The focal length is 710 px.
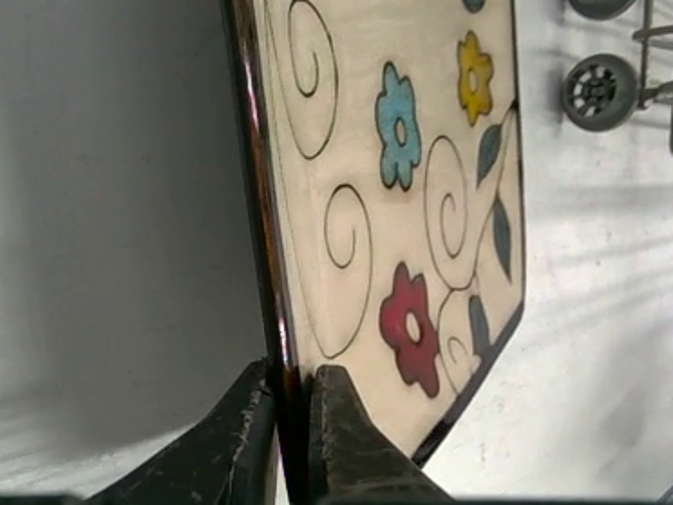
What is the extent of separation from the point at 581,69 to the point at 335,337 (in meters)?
0.240

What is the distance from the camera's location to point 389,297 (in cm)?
19.1

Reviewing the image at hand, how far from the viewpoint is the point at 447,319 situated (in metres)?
0.228

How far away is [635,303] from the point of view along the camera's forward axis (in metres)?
0.454

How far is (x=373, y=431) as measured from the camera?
101mm

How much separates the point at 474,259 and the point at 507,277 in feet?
0.134

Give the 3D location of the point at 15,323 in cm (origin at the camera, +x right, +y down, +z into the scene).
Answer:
(-7.0, 1.5, 15.3)

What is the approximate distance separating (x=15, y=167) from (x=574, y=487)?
0.350m

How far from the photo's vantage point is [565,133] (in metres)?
0.361

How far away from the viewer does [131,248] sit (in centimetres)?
17.5

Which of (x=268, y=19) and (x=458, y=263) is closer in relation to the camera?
(x=268, y=19)

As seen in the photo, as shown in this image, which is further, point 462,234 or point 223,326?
point 462,234

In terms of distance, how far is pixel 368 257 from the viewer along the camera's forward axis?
0.180 meters

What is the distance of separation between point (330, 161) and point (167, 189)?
0.150 feet

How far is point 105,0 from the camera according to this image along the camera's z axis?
16.9cm

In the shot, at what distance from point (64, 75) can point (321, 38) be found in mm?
58

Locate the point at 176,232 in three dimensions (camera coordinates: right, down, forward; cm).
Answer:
(-4.2, -0.5, 18.5)

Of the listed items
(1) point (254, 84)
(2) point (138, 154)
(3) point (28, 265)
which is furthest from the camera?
(2) point (138, 154)

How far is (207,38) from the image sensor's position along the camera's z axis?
0.628 feet

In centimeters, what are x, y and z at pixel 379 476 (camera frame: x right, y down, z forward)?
(0.5, 2.7, 8.4)

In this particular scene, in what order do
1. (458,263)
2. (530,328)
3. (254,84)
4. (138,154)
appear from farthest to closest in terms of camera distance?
(530,328) → (458,263) → (138,154) → (254,84)

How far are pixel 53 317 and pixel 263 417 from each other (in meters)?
0.073

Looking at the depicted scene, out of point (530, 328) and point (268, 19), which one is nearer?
point (268, 19)
